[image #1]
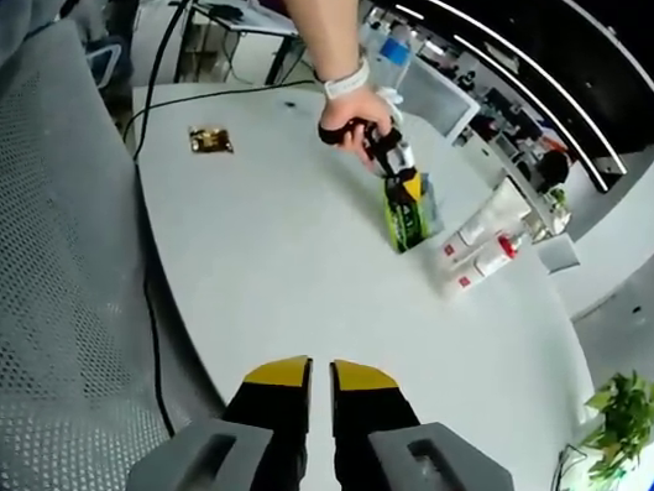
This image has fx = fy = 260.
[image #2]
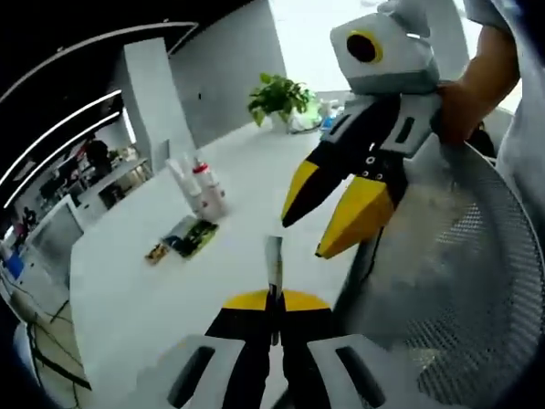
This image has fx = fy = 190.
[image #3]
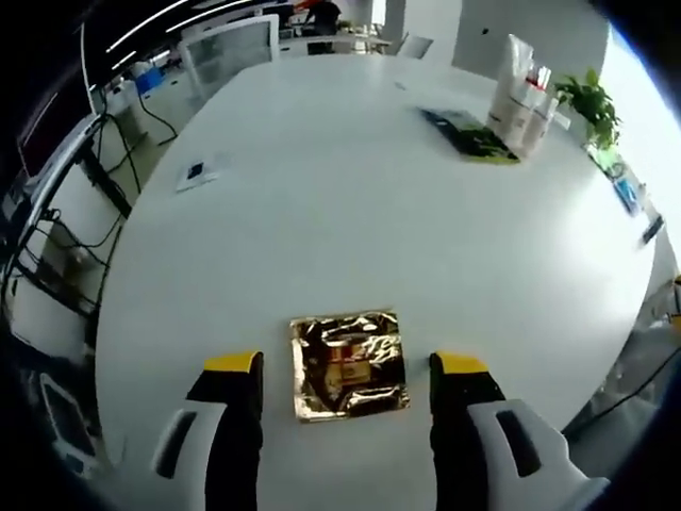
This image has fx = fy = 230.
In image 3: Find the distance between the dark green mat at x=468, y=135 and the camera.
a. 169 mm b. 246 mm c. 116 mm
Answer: b.
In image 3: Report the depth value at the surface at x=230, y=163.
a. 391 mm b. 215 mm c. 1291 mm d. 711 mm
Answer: b.
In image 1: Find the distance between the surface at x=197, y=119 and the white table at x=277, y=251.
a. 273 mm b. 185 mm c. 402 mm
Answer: a.
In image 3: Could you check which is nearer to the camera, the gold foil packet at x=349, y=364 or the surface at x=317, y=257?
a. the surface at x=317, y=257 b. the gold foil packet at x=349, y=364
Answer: b.
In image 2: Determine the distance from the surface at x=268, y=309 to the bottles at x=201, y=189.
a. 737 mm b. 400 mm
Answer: b.
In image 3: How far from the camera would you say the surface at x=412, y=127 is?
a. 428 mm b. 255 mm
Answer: b.
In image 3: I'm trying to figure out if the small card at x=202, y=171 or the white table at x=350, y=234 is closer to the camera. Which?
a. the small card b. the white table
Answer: b.
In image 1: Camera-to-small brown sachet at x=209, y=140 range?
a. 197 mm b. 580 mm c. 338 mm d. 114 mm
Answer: c.
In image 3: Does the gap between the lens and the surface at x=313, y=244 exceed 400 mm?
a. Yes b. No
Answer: b.
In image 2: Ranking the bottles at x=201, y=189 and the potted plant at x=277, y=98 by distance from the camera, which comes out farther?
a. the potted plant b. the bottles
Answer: a.
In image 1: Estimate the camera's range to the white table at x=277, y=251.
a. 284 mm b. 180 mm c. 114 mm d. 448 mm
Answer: a.
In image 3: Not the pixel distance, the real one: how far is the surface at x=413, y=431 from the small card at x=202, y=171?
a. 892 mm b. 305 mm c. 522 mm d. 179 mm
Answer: b.
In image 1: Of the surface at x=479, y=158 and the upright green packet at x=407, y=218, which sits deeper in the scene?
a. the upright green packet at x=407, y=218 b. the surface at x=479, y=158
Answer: b.
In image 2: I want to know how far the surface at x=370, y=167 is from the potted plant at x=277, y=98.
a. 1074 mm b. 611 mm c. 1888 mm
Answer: a.
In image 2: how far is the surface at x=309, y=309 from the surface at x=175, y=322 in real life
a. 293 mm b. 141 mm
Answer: a.
